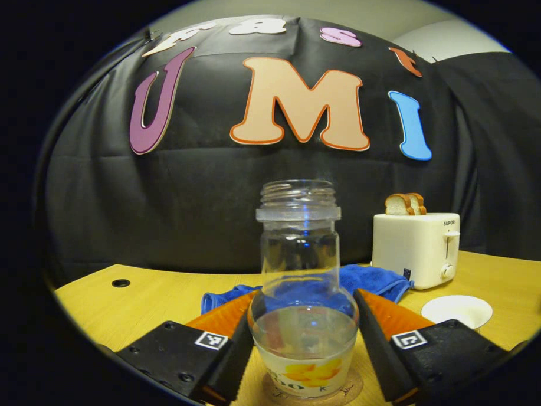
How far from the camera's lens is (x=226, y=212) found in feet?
0.71

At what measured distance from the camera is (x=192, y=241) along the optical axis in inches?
8.34

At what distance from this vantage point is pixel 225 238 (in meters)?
0.21

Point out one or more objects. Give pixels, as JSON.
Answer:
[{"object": "glass water bottle", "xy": [301, 272]}, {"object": "round coaster", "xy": [347, 393]}]

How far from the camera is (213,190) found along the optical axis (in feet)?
0.70
